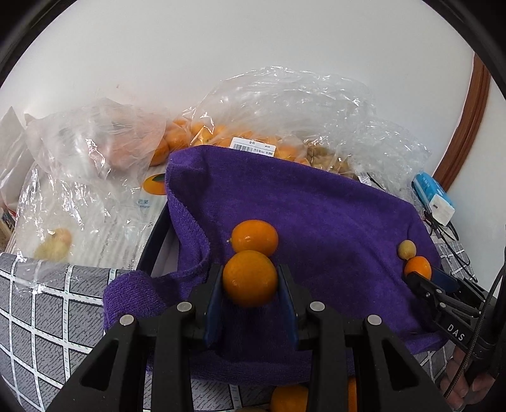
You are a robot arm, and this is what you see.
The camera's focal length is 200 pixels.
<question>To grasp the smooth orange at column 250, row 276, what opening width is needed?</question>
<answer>Around 3.0 cm.</answer>
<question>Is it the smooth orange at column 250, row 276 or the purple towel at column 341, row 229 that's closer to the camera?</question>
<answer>The smooth orange.</answer>
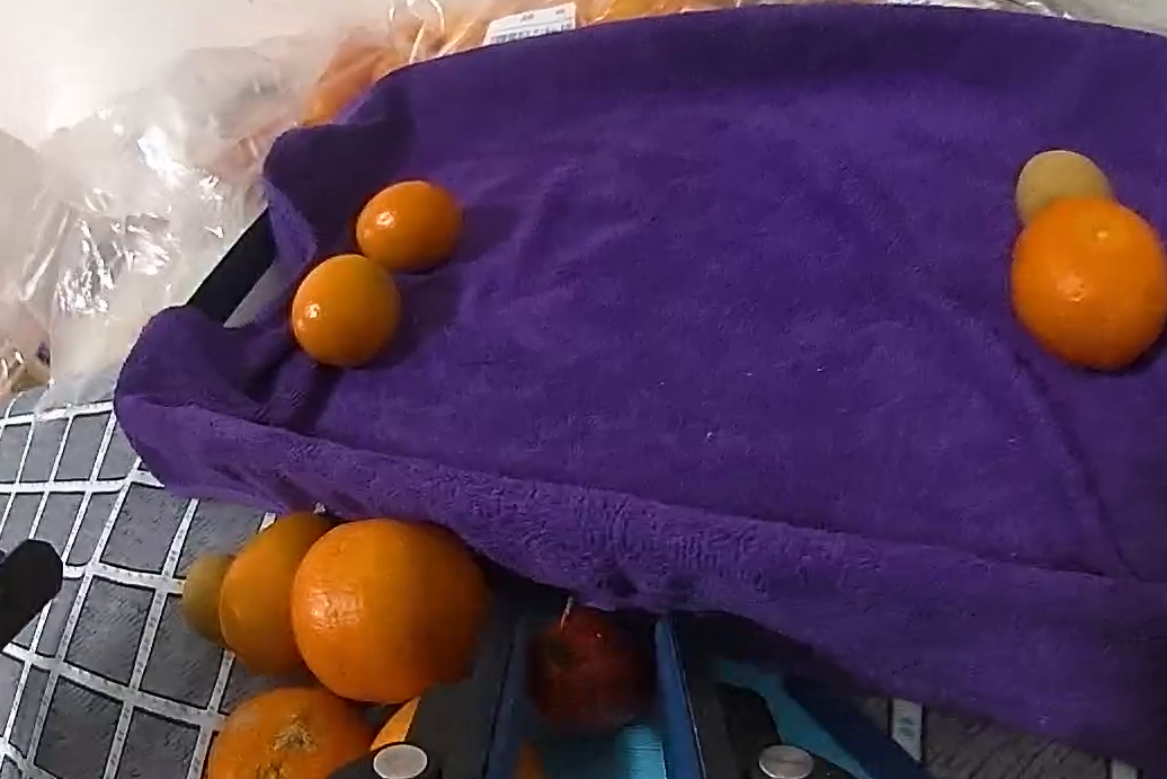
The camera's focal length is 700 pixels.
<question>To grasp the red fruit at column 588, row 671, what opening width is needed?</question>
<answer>Around 2.1 cm.</answer>
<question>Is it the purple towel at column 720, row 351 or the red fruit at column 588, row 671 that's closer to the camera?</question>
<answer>The red fruit.</answer>
